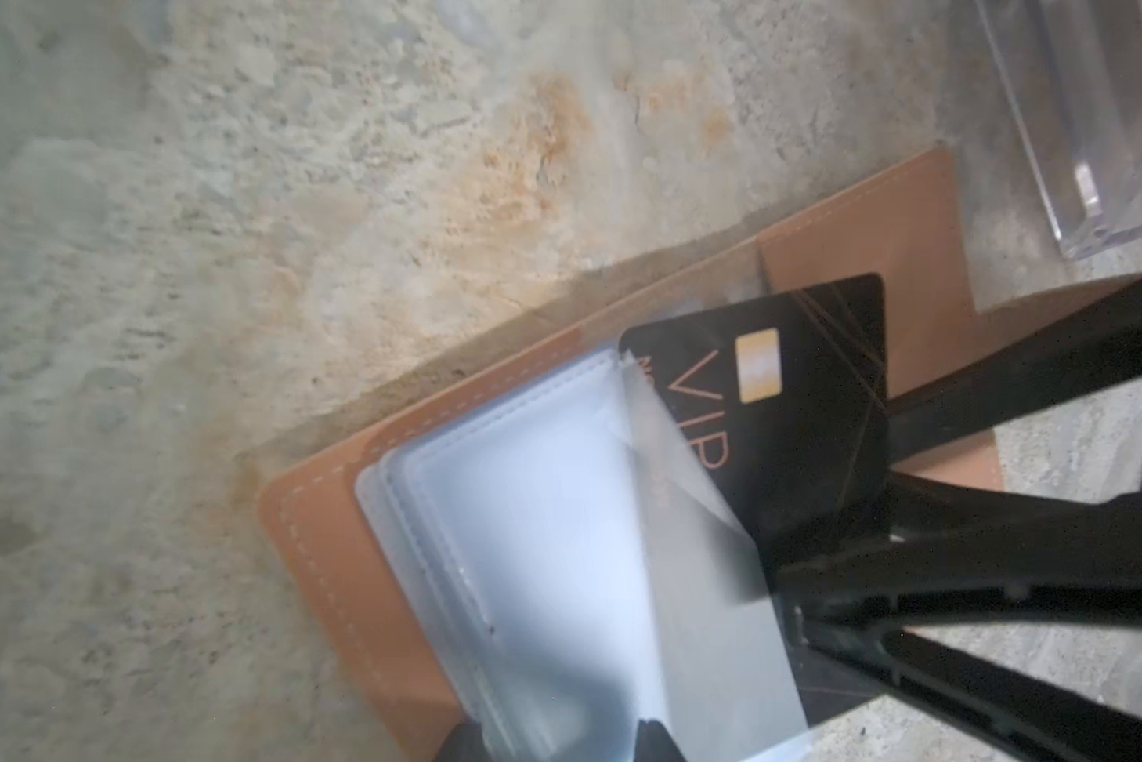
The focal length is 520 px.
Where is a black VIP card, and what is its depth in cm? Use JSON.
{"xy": [768, 372], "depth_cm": 10.5}
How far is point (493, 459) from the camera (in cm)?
8.9
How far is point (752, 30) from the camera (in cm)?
10.3
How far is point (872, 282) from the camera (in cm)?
11.1
